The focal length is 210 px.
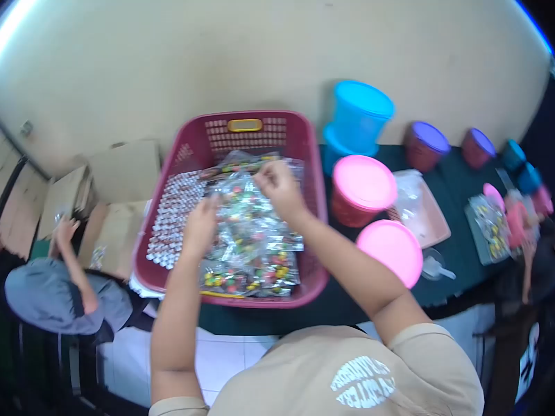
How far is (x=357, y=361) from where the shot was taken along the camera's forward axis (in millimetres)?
203

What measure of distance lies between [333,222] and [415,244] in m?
0.336

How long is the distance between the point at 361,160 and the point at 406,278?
1.274 feet

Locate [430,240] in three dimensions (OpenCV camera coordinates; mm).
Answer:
(650, 131, 721)

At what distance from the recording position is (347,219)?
2.457 ft

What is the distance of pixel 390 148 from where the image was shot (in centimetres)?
89.5

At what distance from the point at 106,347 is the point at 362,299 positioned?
1.962 meters

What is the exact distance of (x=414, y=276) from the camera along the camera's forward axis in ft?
1.592

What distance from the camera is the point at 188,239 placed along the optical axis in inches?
13.74

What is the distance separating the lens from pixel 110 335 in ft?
1.656

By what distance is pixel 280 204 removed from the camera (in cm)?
35.5

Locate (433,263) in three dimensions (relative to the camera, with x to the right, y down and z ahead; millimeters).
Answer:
(612, 212, 643)

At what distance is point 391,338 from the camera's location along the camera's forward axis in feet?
0.796

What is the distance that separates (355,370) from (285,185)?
0.306 metres

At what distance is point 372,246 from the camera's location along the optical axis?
1.693 feet

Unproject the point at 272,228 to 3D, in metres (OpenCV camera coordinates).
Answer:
(-0.015, 0.060, 0.616)

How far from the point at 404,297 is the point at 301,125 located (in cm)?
51.5

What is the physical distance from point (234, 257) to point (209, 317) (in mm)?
232
